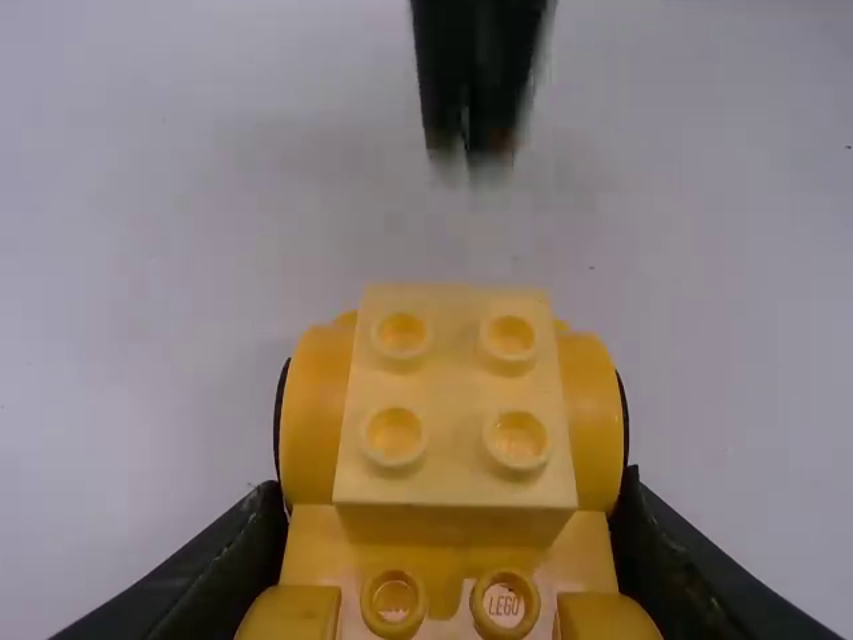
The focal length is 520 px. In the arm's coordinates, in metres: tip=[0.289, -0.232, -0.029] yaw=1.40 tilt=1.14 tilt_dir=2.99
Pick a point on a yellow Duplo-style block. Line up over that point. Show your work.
Yellow Duplo-style block: pixel (455, 454)
Spot straight below the gripper: (440, 513)
Gap right in the picture ≈ 0.003 m
Gap up in the picture ≈ -0.004 m
Picture right, in the arm's axes = (cos(yaw), sin(yaw)) = (cos(1.40), sin(1.40)) = (0.170, 0.985)
Picture up, in the arm's axes = (-sin(yaw), cos(yaw)) = (-0.985, 0.170)
Move = gap right × picture right + gap up × picture up = 0.003 × (0.170, 0.985) + (-0.004) × (-0.985, 0.170) = (0.004, 0.002) m
Target = tip + move = (0.289, -0.232) + (0.004, 0.002) = (0.293, -0.230) m
Distance to move = √(0.004² + 0.002²) = 0.004 m
Lined up before moving (within 0.02 m)? 0.004 < 0.02, so yes
